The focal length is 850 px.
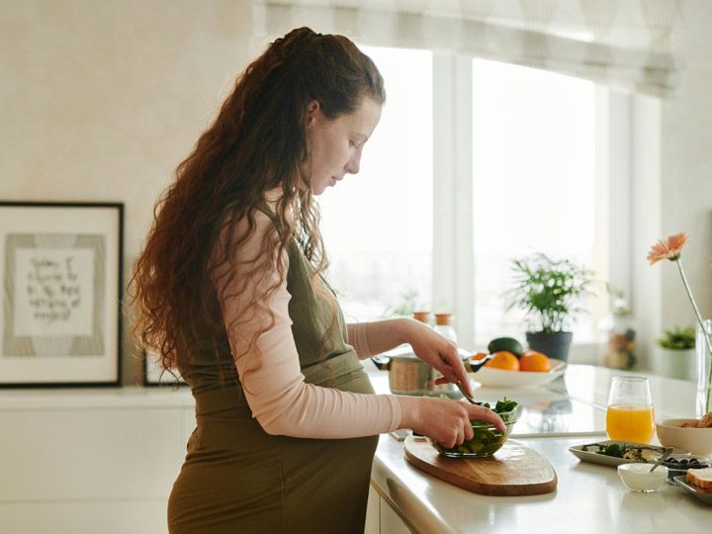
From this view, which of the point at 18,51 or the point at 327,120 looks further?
the point at 18,51

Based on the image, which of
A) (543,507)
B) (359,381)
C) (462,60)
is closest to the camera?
(543,507)

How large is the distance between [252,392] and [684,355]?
7.78 feet

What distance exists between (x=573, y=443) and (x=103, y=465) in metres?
1.65

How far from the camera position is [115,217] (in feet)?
9.75

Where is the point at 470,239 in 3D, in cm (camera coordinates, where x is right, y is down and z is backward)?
(46, -11, -345)

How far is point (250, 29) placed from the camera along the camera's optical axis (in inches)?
120

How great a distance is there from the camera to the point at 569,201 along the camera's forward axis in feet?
11.7

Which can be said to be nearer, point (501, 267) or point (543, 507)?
point (543, 507)

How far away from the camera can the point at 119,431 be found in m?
2.69

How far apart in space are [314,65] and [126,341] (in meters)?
1.92

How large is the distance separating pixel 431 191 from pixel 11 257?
1.59 metres

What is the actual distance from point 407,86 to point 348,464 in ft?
7.70

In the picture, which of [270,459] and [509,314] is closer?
[270,459]

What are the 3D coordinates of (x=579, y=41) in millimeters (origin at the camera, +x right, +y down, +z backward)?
(865, -873, -3268)

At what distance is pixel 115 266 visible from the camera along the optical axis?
9.72ft

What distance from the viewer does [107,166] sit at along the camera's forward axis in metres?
2.99

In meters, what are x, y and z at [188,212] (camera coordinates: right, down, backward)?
(-0.25, -0.08, -1.25)

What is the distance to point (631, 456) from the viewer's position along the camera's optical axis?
137 centimetres

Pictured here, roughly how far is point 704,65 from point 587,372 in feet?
4.83

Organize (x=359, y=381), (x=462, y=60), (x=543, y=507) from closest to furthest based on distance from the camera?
(x=543, y=507) < (x=359, y=381) < (x=462, y=60)

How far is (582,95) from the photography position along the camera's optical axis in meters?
3.57

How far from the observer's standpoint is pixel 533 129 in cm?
352
